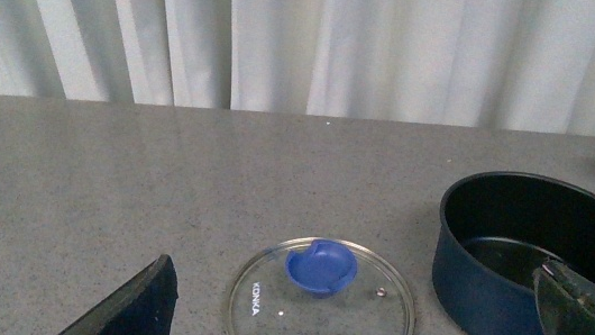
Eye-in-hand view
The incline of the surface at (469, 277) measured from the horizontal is 84 degrees.
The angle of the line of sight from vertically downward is 60 degrees.
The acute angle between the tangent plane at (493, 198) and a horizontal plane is 89 degrees.
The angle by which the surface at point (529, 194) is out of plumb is 0 degrees.
